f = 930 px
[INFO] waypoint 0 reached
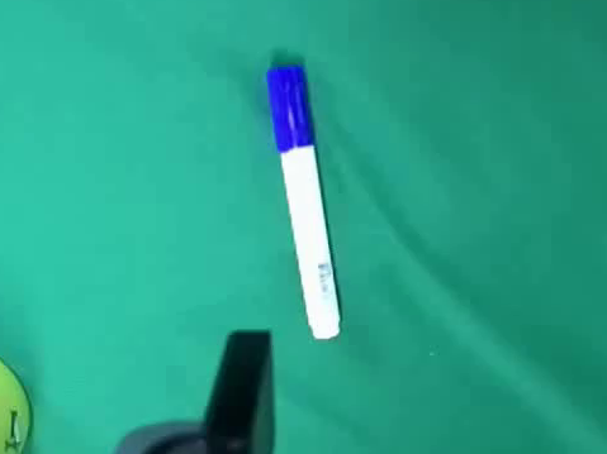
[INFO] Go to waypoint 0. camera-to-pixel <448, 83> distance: 43.1 cm.
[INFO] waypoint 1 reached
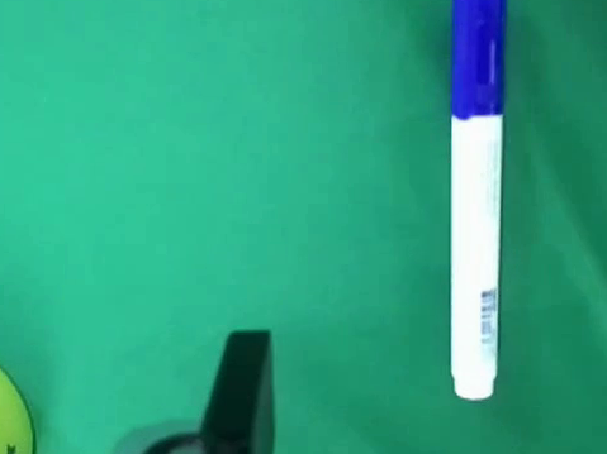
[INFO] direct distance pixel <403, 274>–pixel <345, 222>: 2.7 cm.
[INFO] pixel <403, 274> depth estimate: 31.3 cm.
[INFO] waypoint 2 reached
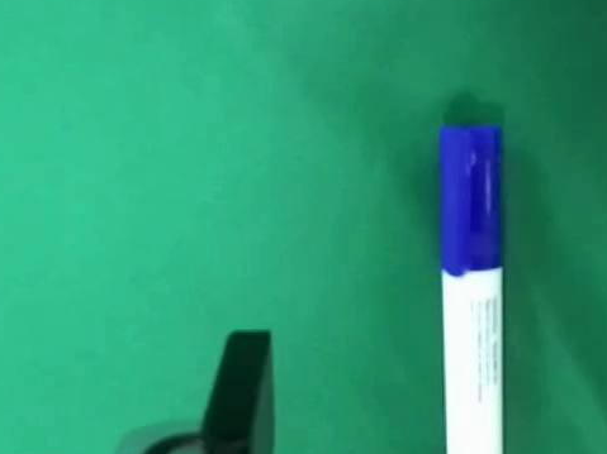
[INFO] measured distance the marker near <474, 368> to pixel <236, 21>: 11.1 cm.
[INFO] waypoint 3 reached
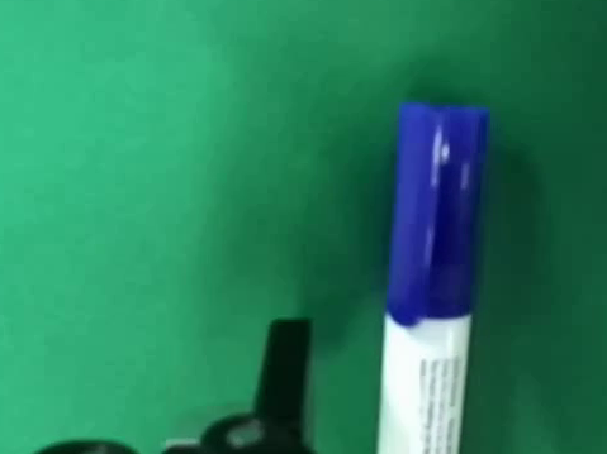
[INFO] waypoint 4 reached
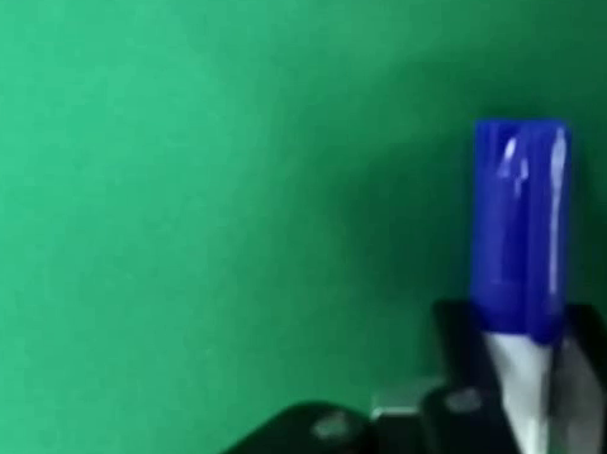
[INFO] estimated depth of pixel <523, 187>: 15.5 cm.
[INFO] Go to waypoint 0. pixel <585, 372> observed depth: 46.9 cm.
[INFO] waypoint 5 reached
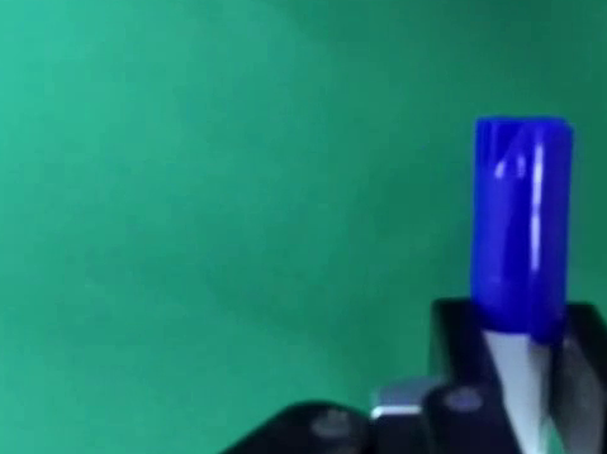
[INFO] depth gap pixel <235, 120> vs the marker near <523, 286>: 12.8 cm.
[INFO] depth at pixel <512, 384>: 15.7 cm.
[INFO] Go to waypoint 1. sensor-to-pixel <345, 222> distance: 31.0 cm.
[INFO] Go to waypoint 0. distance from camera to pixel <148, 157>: 44.6 cm.
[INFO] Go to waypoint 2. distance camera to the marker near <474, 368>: 24.5 cm.
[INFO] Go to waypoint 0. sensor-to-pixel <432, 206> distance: 44.8 cm.
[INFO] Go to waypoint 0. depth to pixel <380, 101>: 43.5 cm.
